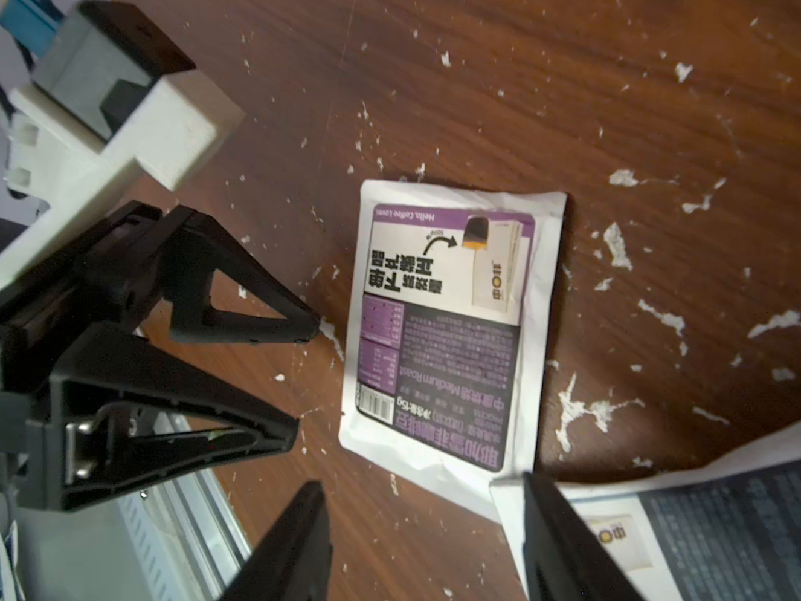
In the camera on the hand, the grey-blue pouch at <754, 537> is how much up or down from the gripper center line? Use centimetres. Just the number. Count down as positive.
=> 2.7
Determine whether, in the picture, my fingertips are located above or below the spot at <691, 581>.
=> Above.
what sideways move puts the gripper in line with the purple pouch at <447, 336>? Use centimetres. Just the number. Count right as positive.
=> 2.0
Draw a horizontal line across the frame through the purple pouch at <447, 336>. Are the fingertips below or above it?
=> Below.
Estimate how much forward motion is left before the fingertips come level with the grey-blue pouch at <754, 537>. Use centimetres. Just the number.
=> 1.0
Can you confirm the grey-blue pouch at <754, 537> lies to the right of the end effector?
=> Yep.
